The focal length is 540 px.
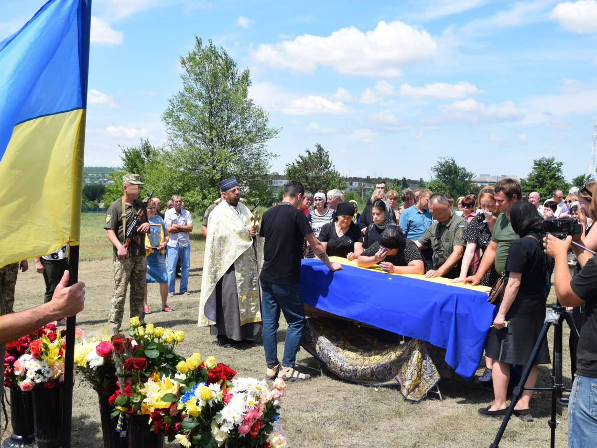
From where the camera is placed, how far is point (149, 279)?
9.93 meters

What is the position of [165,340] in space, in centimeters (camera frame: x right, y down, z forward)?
(-90, 79, 367)

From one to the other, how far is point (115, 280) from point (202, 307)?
118 centimetres

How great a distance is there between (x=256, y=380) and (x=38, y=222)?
1519 millimetres

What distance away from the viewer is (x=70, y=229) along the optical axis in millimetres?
2474

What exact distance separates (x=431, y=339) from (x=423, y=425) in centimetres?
73

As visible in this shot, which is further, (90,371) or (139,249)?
(139,249)

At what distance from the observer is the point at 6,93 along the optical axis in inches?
90.1

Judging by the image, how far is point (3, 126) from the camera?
7.22ft

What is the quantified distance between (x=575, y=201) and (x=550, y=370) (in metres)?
4.98

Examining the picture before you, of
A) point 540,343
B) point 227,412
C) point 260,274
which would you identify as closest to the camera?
point 227,412

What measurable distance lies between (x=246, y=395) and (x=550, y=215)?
10.3 meters

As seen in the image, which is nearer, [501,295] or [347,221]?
[501,295]

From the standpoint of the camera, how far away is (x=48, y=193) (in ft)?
7.99

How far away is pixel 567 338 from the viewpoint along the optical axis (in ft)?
24.3

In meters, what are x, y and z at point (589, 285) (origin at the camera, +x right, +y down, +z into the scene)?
(1.39, 0.29, 2.60)

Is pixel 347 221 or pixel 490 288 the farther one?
pixel 347 221

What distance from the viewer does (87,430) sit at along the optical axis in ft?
14.5

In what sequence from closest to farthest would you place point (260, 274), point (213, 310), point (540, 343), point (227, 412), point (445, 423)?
1. point (227, 412)
2. point (540, 343)
3. point (445, 423)
4. point (260, 274)
5. point (213, 310)

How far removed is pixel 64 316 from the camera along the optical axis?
236cm

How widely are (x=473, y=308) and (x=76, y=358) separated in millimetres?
3183

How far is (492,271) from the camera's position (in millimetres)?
5191

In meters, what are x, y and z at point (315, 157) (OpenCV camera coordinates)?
(1.87, -7.40, 60.58)
